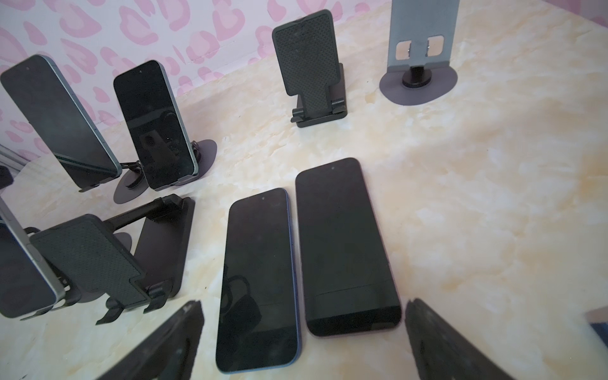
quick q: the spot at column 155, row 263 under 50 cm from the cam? yes
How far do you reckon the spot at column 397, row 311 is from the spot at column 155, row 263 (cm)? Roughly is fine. About 25 cm.
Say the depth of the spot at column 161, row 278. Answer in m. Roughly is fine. About 0.23 m.
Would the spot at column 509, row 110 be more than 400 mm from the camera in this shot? no
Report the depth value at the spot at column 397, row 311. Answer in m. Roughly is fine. Looks like 0.15 m.
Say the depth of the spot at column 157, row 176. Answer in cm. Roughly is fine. That's 28 cm.
